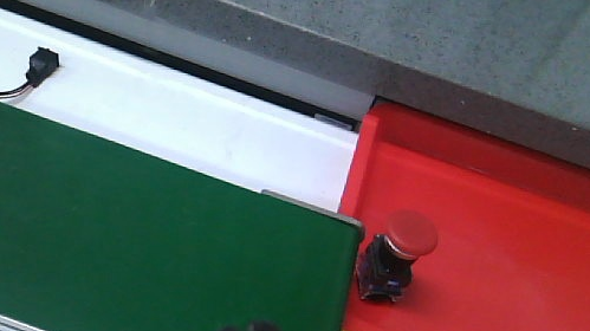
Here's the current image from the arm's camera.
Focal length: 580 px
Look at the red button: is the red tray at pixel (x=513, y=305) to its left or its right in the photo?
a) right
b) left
a
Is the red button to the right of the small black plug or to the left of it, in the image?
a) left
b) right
b
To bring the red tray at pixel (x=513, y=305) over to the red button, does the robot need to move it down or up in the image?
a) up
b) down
a
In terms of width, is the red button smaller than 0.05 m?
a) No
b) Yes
b
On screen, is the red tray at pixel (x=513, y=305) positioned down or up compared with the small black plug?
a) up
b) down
b
